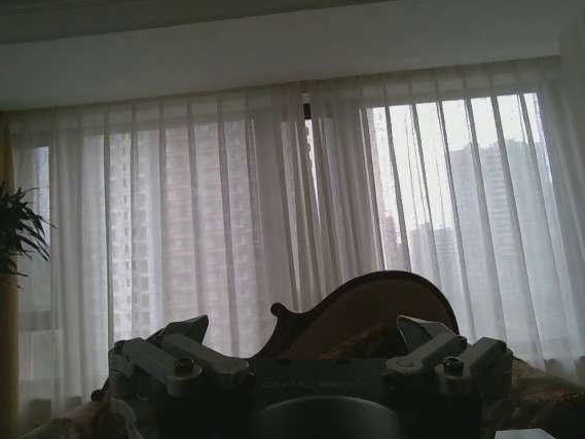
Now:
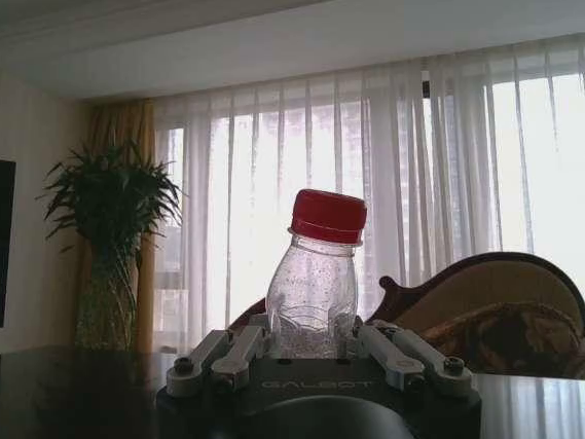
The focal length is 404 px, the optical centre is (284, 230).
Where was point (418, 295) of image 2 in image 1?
[310, 319]
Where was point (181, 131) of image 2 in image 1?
[46, 150]
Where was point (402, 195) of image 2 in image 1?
[290, 219]
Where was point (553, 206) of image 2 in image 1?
[424, 222]
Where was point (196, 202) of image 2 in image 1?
[68, 232]
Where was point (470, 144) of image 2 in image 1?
[350, 165]
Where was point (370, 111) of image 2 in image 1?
[254, 132]
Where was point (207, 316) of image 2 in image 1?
[86, 358]
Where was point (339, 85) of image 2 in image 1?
[222, 105]
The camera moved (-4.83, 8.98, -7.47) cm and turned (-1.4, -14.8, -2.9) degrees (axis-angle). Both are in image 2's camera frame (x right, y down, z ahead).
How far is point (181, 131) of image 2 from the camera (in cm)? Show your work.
In image 1: (46, 150)
Lens distortion: small
With the camera's turn undone = (46, 150) rotated by (1.4, 14.8, 2.9) degrees = (174, 140)
Shift in y = 140 - 131 = 9 px, too small to triangulate
Depth by eye: about 305.3 cm
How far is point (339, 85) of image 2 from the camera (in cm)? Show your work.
In image 1: (222, 105)
Lens distortion: small
With the camera's turn undone = (222, 105) rotated by (1.4, 14.8, 2.9) degrees = (334, 94)
Shift in y = 94 - 85 = 9 px, too small to triangulate
Depth by eye: about 271.5 cm
